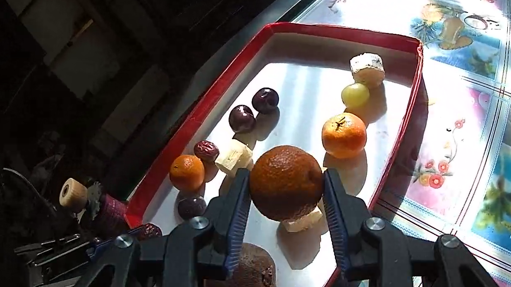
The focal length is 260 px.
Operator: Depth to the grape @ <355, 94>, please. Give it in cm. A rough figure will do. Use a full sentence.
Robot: The grape @ <355, 94> has a depth from the camera of 22 centimeters.
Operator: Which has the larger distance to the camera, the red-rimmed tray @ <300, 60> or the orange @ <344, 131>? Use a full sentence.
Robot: Of the red-rimmed tray @ <300, 60> and the orange @ <344, 131>, the more distant from the viewpoint is the red-rimmed tray.
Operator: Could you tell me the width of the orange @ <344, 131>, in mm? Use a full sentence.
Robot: To fit around the orange @ <344, 131>, the fingers should spread 34 millimeters.
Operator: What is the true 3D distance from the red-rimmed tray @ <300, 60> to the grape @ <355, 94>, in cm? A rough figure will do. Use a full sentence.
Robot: distance from the red-rimmed tray @ <300, 60> to the grape @ <355, 94> is roughly 10 centimeters
